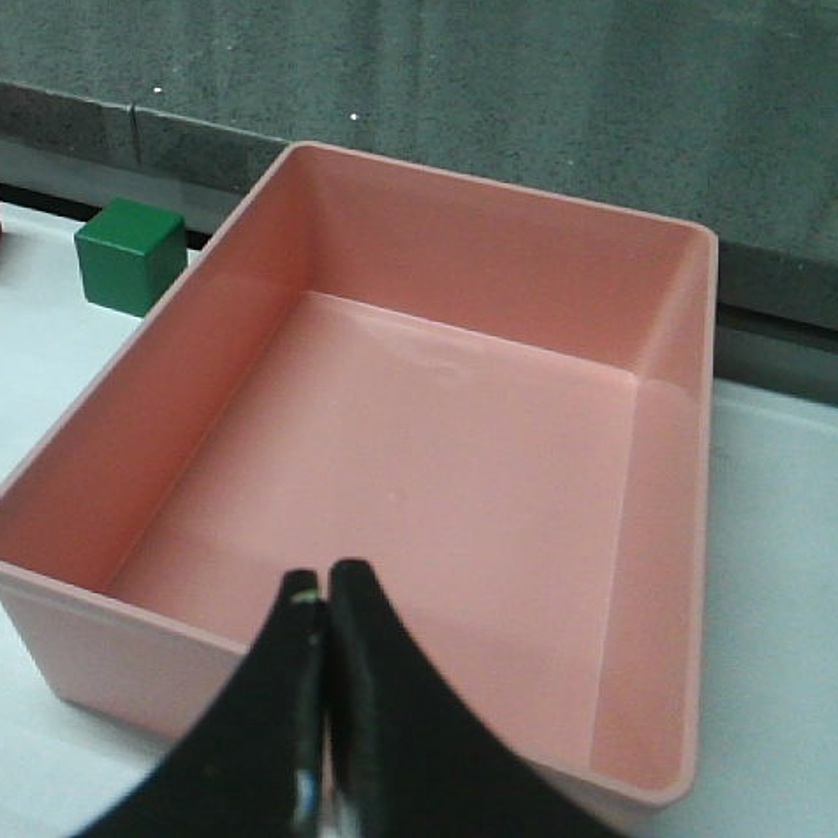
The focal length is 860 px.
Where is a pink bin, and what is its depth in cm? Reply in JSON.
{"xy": [435, 375], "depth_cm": 51.0}
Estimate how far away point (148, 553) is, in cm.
40.7
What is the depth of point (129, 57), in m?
0.586
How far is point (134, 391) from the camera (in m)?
0.375
